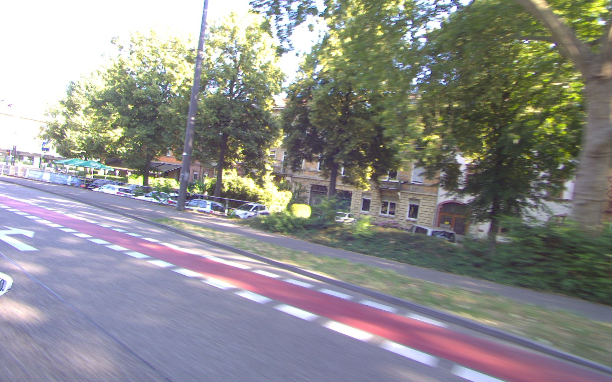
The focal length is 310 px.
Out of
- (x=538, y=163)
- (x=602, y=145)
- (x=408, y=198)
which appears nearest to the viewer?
(x=602, y=145)

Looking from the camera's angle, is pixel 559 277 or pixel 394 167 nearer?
pixel 559 277

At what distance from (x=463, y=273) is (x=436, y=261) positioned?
2.44 feet

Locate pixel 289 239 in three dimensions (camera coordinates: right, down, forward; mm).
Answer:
(-612, 1316, 10849)

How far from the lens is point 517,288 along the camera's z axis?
7.14 m

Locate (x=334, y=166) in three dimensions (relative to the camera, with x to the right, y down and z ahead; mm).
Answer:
(1970, -2257, 22496)

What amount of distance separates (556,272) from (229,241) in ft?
26.2

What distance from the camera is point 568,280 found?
21.8 ft

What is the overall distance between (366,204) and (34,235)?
31818 mm

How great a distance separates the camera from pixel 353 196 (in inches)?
1388

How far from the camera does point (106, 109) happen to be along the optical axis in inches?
1195

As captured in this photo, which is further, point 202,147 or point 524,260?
point 202,147

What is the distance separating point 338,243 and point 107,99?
102 ft

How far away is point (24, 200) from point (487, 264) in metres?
17.6

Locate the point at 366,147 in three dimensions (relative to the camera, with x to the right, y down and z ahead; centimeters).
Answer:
(382, -322, 2028)

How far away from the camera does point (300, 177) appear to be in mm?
38595

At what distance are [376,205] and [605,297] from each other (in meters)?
27.8

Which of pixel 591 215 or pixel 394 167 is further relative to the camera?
pixel 394 167

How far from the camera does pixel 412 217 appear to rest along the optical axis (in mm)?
37041

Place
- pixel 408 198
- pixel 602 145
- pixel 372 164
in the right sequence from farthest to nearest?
pixel 408 198, pixel 372 164, pixel 602 145

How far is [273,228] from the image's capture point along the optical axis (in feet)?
38.7

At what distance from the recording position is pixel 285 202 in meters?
34.3

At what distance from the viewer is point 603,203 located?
694 cm
